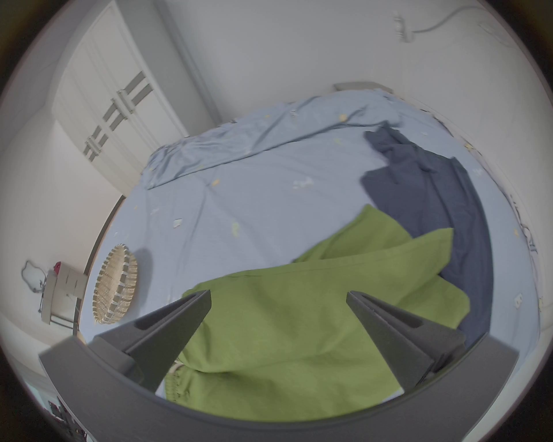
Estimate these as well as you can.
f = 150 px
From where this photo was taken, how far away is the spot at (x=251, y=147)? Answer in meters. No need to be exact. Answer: It's 0.52 meters away.
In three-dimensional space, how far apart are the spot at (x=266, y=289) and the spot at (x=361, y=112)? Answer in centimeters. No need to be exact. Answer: That's roughly 66 centimeters.
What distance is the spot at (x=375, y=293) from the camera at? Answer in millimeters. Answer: Looks like 164 millimeters.
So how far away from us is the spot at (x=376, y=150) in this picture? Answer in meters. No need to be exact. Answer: Maybe 0.37 meters.
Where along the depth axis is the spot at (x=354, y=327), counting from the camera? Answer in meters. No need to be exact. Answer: About 0.15 meters from the camera.
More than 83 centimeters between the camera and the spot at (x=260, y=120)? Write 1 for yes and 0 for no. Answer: 0
